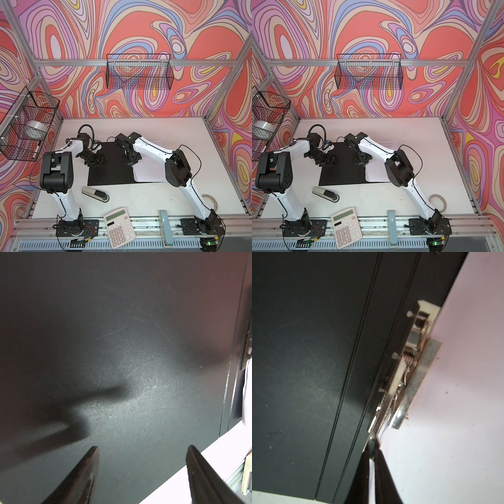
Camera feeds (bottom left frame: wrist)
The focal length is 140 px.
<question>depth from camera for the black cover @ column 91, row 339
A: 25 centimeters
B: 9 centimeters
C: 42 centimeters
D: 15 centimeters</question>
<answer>B</answer>
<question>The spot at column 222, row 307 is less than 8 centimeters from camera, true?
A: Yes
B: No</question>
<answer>B</answer>
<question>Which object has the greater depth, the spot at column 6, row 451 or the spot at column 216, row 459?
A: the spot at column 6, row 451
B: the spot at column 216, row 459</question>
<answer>B</answer>
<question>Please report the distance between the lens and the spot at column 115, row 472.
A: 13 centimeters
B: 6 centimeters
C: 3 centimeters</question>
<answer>A</answer>
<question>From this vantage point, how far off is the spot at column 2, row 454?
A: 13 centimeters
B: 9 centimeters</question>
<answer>B</answer>
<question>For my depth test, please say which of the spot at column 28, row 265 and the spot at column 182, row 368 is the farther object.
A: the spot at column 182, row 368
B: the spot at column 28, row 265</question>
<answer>A</answer>
